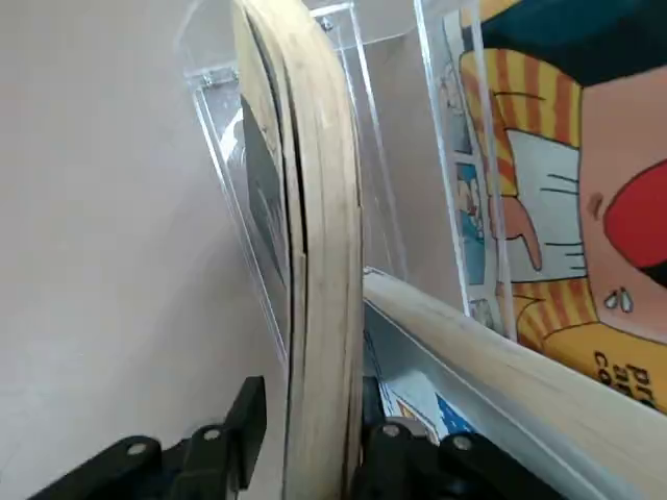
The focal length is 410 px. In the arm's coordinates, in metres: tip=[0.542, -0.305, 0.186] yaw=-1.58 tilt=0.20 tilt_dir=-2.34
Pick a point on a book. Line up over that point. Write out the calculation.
Book: at (313, 259)
Where the gripper would land: (312, 393)
Error right in the image ≈ -0.003 m
Error up in the image ≈ 0.065 m
Image right, in the arm's axes = (cos(yaw), sin(yaw)) = (cos(-1.58), sin(-1.58)) = (-0.009, -1.000)
Image up, in the arm's axes = (-sin(yaw), cos(yaw)) = (1.000, -0.009)
Move = error right × image right + error up × image up = -0.003 × (-0.009, -1.000) + 0.065 × (1.000, -0.009) = (0.065, 0.002) m
Goal = tip + move = (0.542, -0.305) + (0.065, 0.002) = (0.607, -0.303) m
Distance to move = √(0.065² + 0.002²) = 0.065 m
Lined up before moving (within 0.02 m)? 0.065 ≥ 0.02, so no
